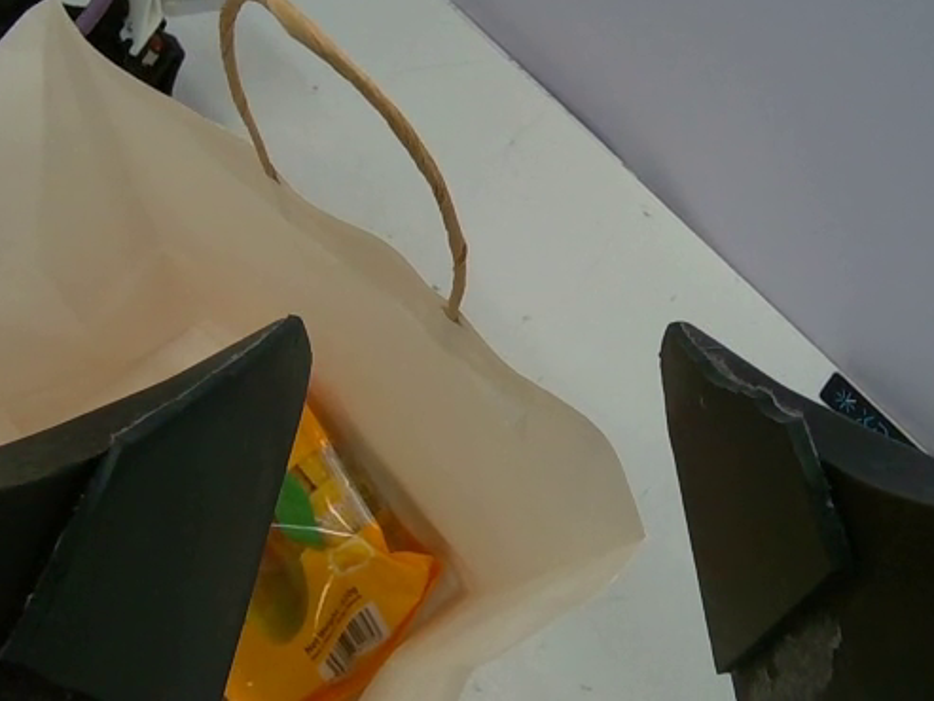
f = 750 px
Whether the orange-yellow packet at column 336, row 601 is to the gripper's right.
No.
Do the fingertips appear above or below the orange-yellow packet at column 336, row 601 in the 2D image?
Above.
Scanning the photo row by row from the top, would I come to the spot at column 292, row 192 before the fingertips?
Yes.
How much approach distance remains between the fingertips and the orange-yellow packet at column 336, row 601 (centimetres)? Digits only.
2.6
